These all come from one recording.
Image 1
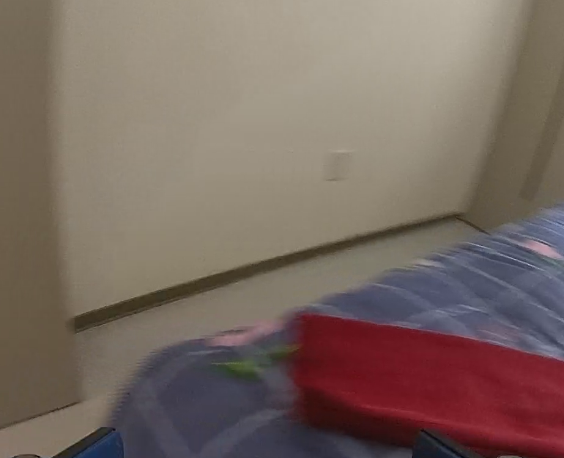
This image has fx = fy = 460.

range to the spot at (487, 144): 1.90 metres
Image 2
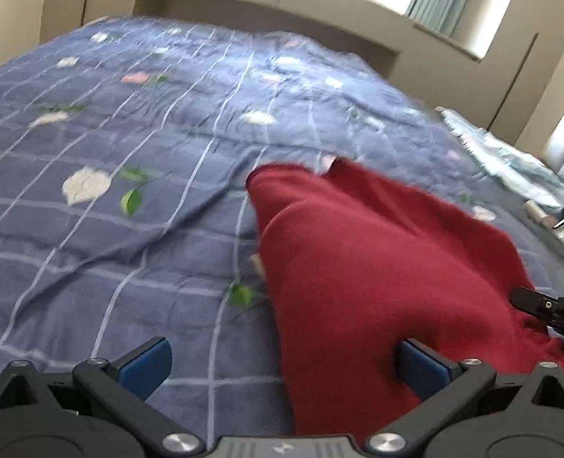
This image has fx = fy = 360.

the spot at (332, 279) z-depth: 0.17 metres
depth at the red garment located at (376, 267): 0.18 metres
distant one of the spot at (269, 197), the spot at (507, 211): The spot at (507, 211)
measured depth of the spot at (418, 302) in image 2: 0.15 metres
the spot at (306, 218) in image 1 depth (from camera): 1.37 metres
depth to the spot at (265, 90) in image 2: 0.63 metres
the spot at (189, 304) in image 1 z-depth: 1.12 metres
